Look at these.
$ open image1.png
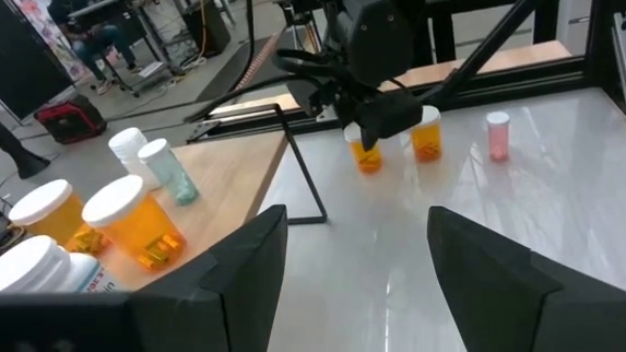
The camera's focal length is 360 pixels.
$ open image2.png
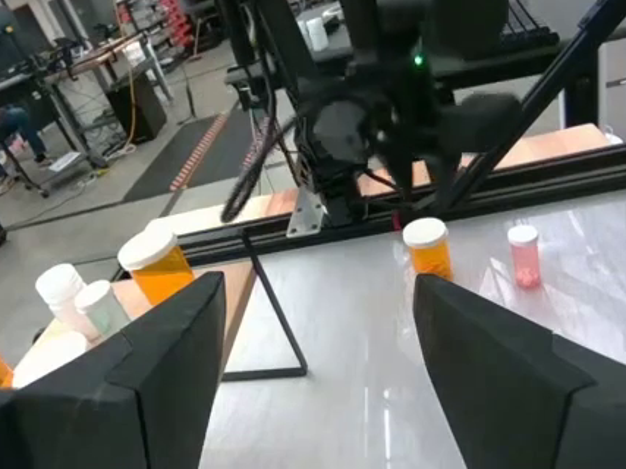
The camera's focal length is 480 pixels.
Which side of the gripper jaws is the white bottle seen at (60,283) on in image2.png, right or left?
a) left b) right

a)

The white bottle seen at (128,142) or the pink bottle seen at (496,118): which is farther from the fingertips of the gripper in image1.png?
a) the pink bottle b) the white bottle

a)

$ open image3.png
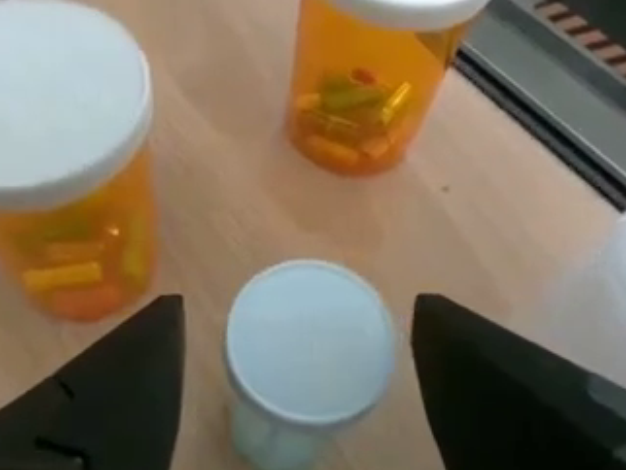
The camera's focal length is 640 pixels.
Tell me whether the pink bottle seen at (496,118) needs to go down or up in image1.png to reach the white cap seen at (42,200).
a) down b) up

a)

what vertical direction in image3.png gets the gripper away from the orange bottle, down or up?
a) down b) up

a)

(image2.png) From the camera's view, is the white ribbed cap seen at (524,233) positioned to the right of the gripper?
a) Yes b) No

a)

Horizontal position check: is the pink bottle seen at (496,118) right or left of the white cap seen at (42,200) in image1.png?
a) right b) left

a)

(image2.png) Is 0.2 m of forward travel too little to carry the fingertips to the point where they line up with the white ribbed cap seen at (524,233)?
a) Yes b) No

a)

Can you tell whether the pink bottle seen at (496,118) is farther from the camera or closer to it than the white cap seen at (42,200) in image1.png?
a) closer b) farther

b)

